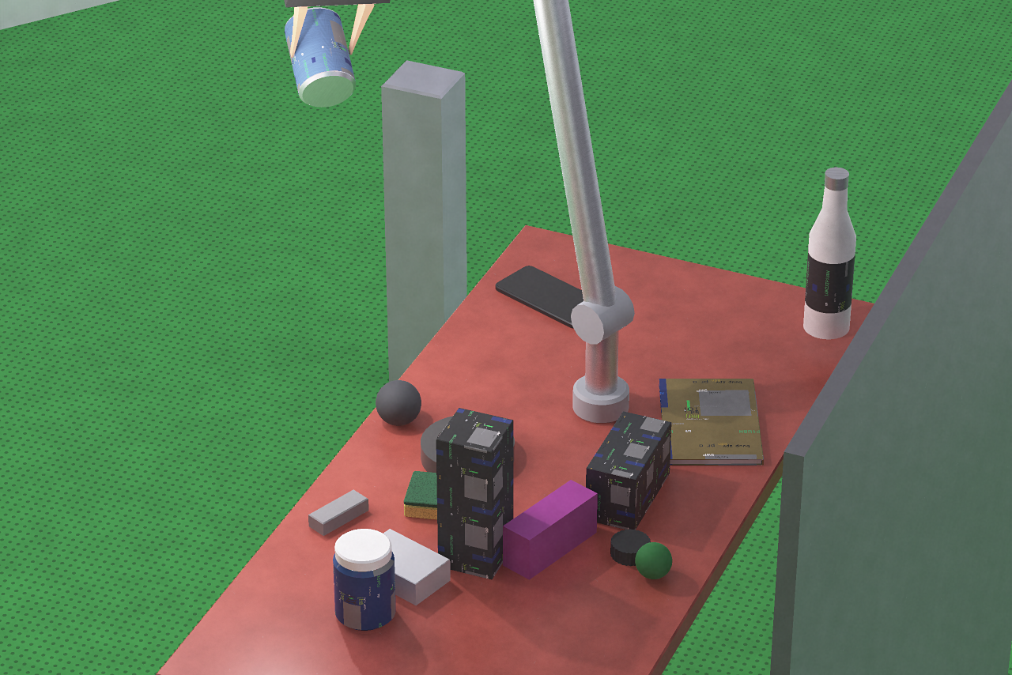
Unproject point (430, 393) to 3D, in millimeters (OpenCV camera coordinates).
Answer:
(-95, 70, 3799)

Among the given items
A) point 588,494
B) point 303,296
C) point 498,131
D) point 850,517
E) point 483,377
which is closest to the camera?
point 850,517

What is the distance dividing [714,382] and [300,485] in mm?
1442

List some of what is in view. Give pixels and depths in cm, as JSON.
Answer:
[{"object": "book", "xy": [711, 421], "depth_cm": 373.1}, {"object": "jar", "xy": [364, 579], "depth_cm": 335.7}]

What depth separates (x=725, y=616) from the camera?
15.752ft

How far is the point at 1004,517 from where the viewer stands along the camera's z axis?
3904mm

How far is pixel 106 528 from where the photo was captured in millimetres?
4996

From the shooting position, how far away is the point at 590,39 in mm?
6434

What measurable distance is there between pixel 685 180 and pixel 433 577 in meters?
2.596

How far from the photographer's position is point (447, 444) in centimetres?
340.0

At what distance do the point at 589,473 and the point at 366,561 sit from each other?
32.7 centimetres

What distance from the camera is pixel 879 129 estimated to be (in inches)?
240.61

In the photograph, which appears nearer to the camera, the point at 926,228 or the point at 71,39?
the point at 926,228

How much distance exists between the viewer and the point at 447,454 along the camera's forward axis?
3407 mm

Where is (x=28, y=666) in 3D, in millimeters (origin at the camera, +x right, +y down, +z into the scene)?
(-743, 513, 4699)

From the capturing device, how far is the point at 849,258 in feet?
12.607

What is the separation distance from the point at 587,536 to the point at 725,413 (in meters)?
0.302

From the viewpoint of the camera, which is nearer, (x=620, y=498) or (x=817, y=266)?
(x=620, y=498)
